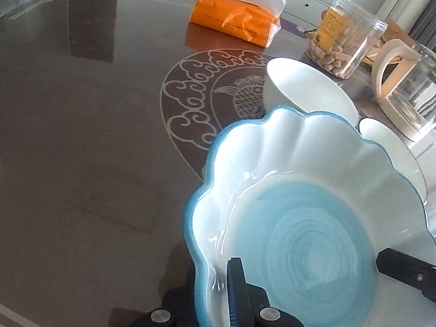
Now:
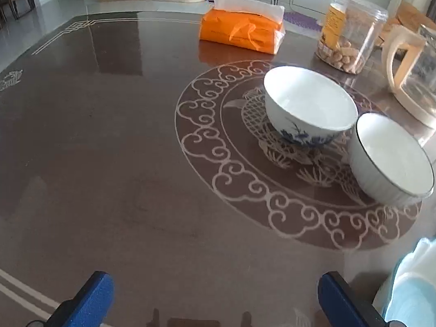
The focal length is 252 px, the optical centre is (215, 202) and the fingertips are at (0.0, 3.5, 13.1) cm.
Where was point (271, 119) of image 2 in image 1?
[268, 110]
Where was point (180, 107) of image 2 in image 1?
[166, 86]
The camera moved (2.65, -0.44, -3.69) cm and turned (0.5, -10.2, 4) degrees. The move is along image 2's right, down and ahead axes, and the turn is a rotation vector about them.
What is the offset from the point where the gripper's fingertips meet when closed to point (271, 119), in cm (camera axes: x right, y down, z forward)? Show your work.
Same point in image 1: (268, 110)
Lens distortion: small
With the camera's turn undone = (268, 110) rotated by (-0.5, 10.2, -4) degrees = (310, 102)
Disparity in x = 310 - 271 = 39 px
Pixels from centre = 310 - 215 = 95 px
Depth = (focal length * move right - pixels from centre * move ahead) / disparity = (252 * 2.65 - 95 * (-3.69)) / 39 = (667.8 - (-350.55)) / 39 = 1018.35 / 39 = 26.1 cm
Right of the camera: about 6.2 cm
Down from the camera: about -9.1 cm
Offset = (right, down, depth) - fingertips = (6.2, -9.1, 26.1) - (0.0, 3.5, 13.1) = (6.2, -12.6, 13.0) cm
Would the fingertips close on that exact spot? no
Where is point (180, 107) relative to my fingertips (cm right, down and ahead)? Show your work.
Same point in image 1: (166, 86)
Lens distortion: too large to triangulate
Estimated depth: about 29.6 cm
Right of the camera: about -4.3 cm
Down from the camera: about -11.8 cm
Offset = (right, down, depth) - fingertips = (-4.3, -11.8, 29.6) - (0.0, 3.5, 13.1) = (-4.3, -15.3, 16.5) cm
Would the fingertips close on that exact spot? no
